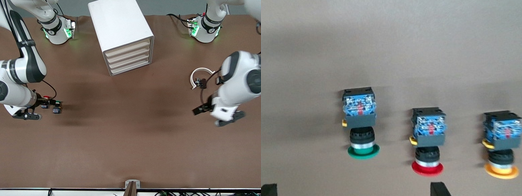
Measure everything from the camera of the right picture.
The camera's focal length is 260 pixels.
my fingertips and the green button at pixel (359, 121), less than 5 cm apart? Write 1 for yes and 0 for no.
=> 0
